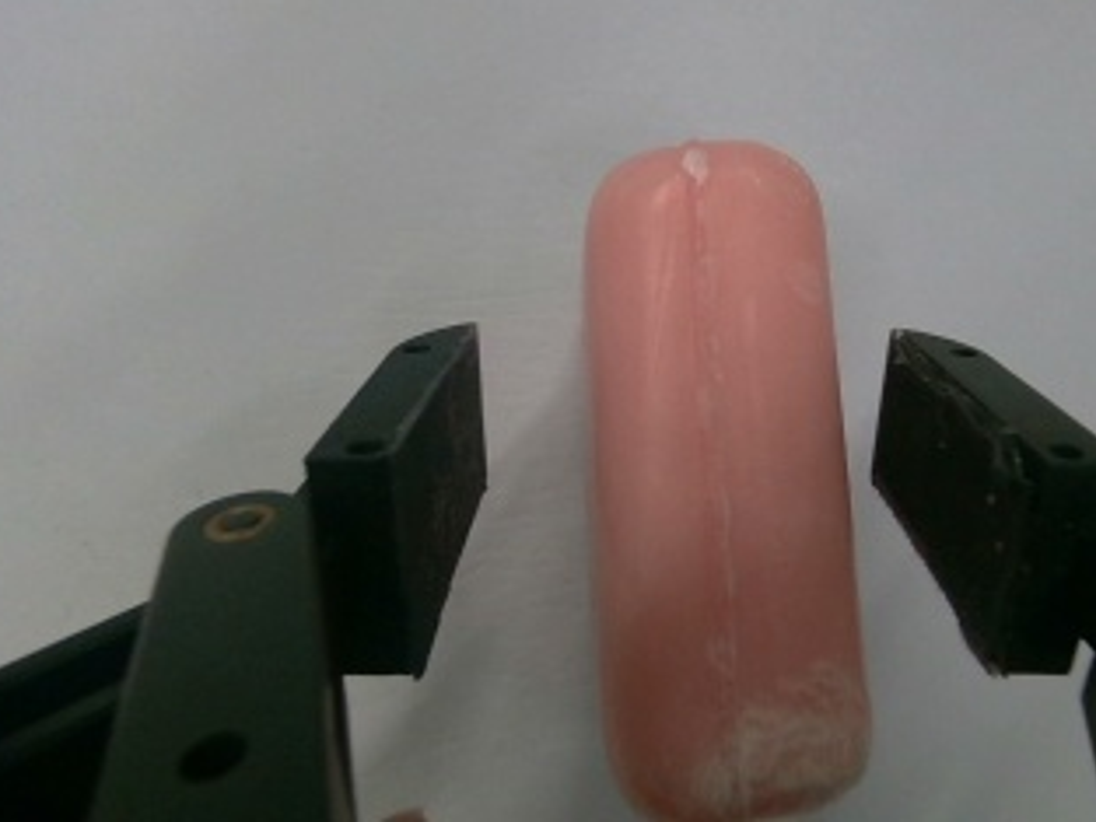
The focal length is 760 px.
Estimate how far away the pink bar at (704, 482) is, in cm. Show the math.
Actual span ≈ 2.8 cm
Opposite edges: (597, 491), (845, 471)
Span in pixels = √((845 - 597)² + (491 - 471)²) = 249 px
Depth = focal length × actual span / span in pixels = 760 × 2.8 / 249 = 8.5 cm
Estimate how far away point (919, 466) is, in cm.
9.6
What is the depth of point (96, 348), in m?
0.132
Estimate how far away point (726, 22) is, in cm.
15.0
